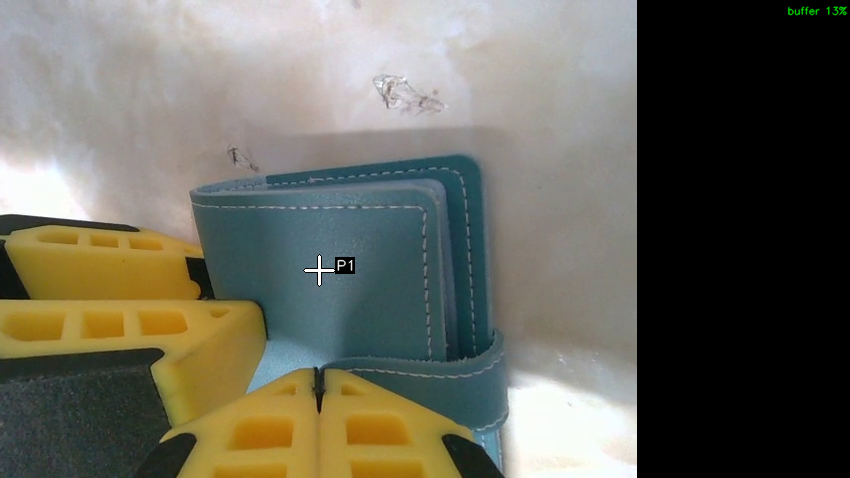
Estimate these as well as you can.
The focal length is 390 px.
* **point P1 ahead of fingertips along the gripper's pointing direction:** 12mm
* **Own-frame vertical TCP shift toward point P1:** up
